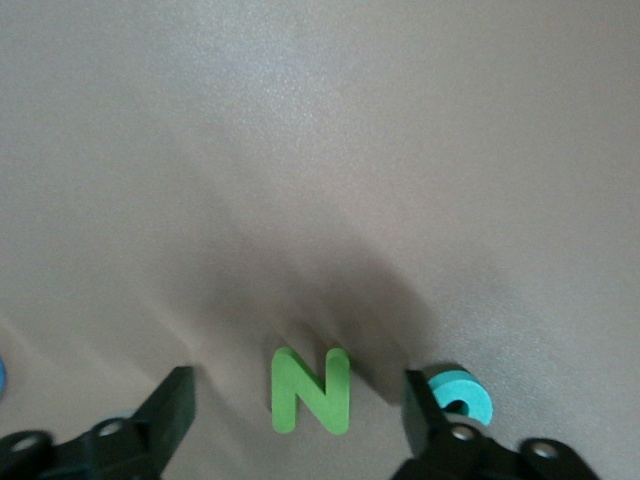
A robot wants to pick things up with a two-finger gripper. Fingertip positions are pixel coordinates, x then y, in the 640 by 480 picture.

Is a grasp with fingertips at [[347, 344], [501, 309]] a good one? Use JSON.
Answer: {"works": false, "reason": "finger_hits_object"}

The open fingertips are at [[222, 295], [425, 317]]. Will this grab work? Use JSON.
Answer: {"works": false, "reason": "misses"}

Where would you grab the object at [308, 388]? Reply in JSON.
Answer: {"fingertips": [[244, 386], [376, 390]]}

